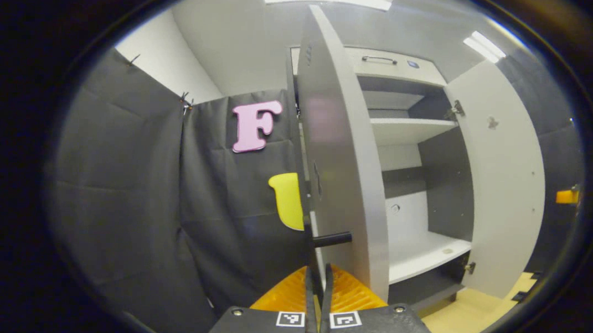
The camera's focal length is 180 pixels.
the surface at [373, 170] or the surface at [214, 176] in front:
surface at [373, 170]
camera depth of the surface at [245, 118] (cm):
70
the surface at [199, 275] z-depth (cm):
58
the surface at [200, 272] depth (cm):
58
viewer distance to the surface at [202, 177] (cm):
66
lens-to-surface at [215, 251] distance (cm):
60
